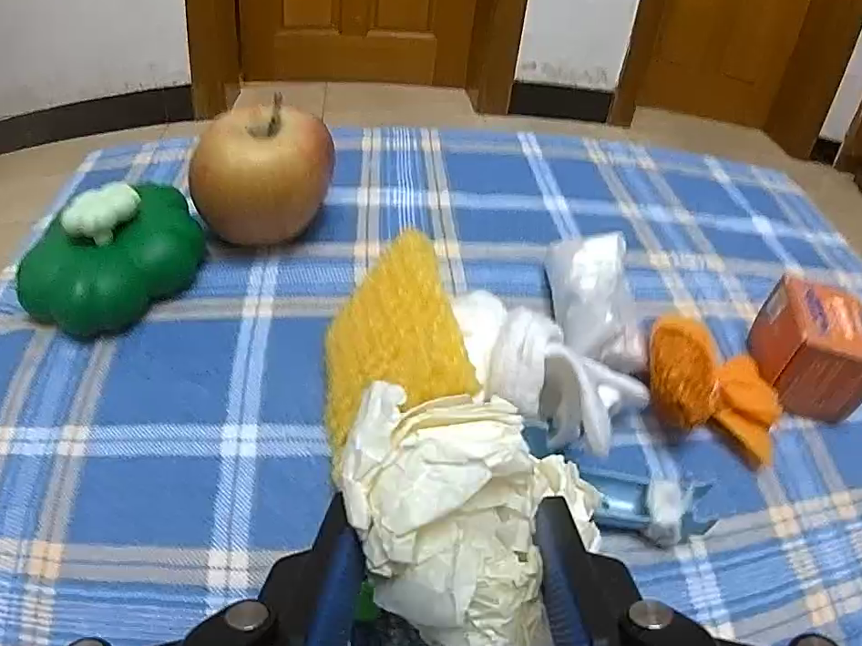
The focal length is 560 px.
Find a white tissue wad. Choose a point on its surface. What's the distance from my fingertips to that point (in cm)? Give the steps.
Where the fingertips would meet: at (455, 512), depth ≈ 13.1 cm
White tissue wad: at (445, 486), depth ≈ 10.4 cm
Forward = object depth − fingertip depth = 10.4 − 13.1 = -2.7 cm
Right of the fingertips ≈ -0.2 cm
Down from the fingertips ≈ -1.2 cm
Straight-line distance = √(forward² + right² + down²) = √((-2.7)² + (-0.2)² + (-1.2)²) = 3.0 cm
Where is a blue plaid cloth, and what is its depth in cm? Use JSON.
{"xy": [116, 489], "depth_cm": 16.3}
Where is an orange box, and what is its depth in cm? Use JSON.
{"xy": [815, 342], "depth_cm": 18.9}
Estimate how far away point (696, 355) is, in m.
0.19
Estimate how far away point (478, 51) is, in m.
1.60
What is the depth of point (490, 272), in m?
0.26
